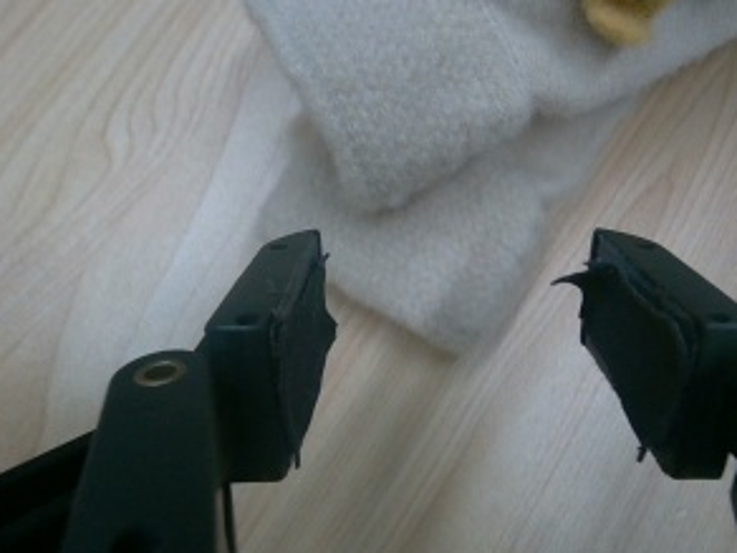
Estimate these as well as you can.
Which lies at a shorter distance from the camera: the point at 392,428 or the point at 271,281?
a: the point at 271,281
b: the point at 392,428

a

Which lies at a shorter distance from the camera: the point at 495,523 or the point at 218,140?
a: the point at 218,140
b: the point at 495,523

b

What's the distance between the point at 271,281 and the point at 495,523?
a: 7.0 cm
b: 10.3 cm

b

Estimate the distance that separates the point at 642,102 and the point at 392,428.
a: 4.0 cm
b: 2.2 cm
c: 14.0 cm
d: 7.5 cm

c

Please give distance of the point at 566,185 from the point at 516,359.
a: 5.7 cm
b: 3.9 cm
c: 8.2 cm
d: 2.7 cm

a

How far into the scene is the point at 566,185, counting from the camera?
a: 16.7 cm
b: 1.8 cm
c: 3.7 cm
d: 7.9 cm

a

Estimate how far from the lens the point at 642,102 is.
a: 35.4 cm
b: 18.4 cm
c: 9.5 cm

b

